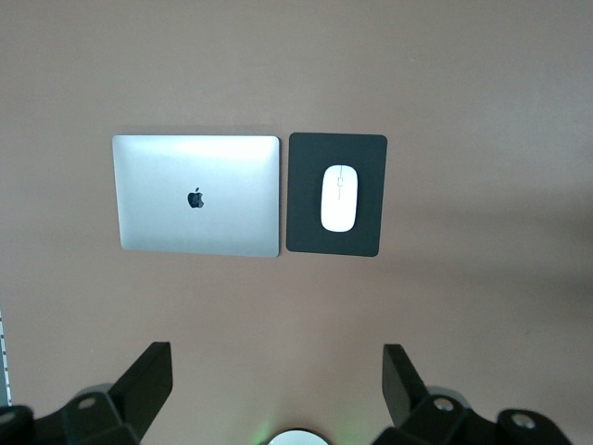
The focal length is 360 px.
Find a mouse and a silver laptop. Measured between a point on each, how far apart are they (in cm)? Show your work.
Mouse: at (340, 178), depth ≈ 59.9 cm
Silver laptop: at (196, 194), depth ≈ 64.0 cm
Gap across the image ≈ 25.2 cm
Depth gap = 64.0 − 59.9 = 4.1 cm
Straight-line distance = √(gap across the image² + depth gap²) = √(25.2² + 4.1²) = 25.5 cm
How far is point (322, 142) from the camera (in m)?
0.60
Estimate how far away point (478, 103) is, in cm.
56.6
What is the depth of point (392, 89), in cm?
57.7
